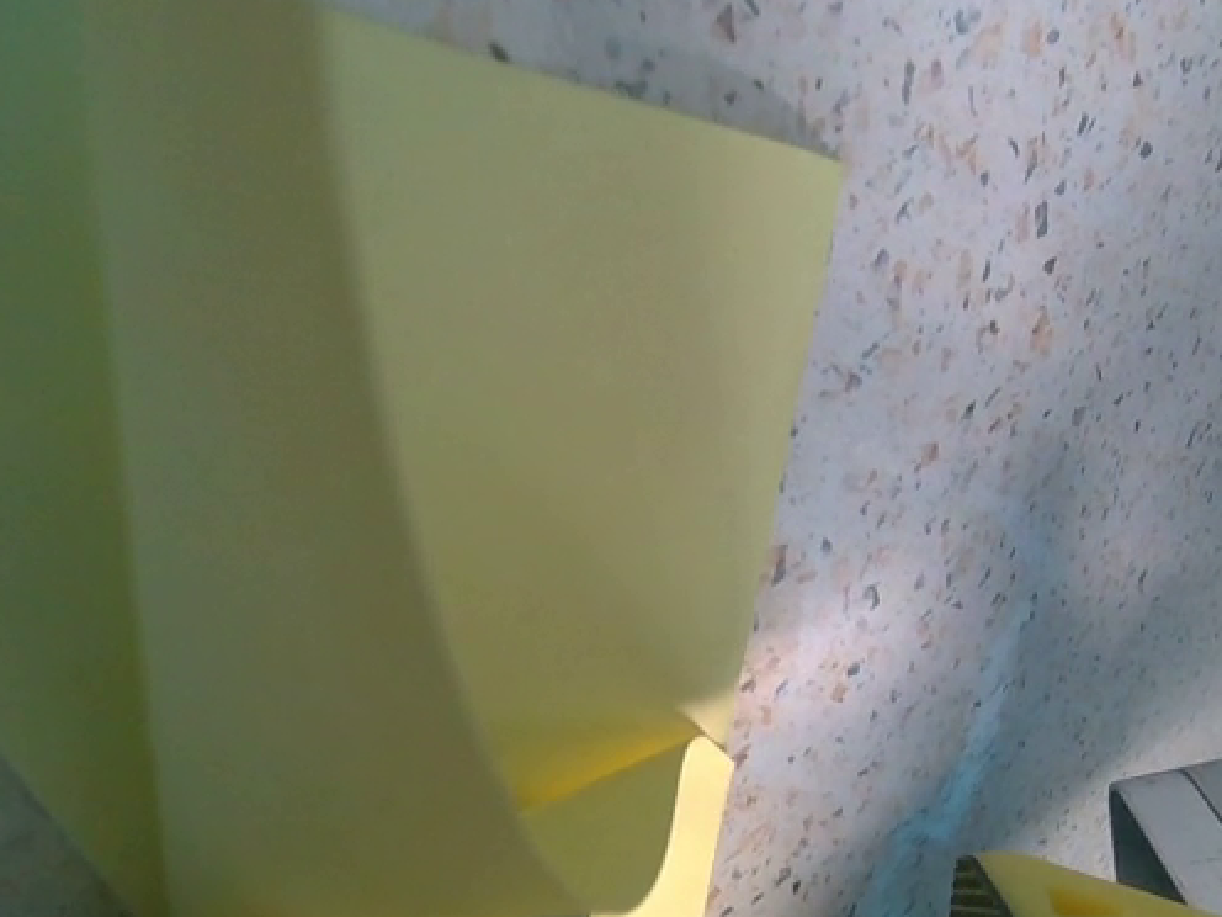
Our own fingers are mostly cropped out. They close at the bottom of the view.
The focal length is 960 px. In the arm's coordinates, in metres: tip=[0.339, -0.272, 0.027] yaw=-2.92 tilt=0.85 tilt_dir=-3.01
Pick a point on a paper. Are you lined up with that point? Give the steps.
Paper: pixel (454, 341)
Where the gripper would land if lowered vertically: (677, 830)
Error right in the picture ≈ -0.014 m
Error up in the picture ≈ 0.056 m
Picture right, in the arm's axes = (cos(yaw), sin(yaw)) = (cos(-2.92), sin(-2.92)) = (-0.976, -0.220)
Picture up, in the arm's axes = (-sin(yaw), cos(yaw)) = (0.220, -0.976)
Move = error right × picture right + error up × picture up = -0.014 × (-0.976, -0.220) + 0.056 × (0.220, -0.976) = (0.026, -0.052) m
New position = tip + move = (0.339, -0.272) + (0.026, -0.052) = (0.365, -0.324) m
Length of the move = √(0.026² + (-0.052)²) = 0.058 m
Lined up (within 0.02 m)? 0.058 ≥ 0.02, so no
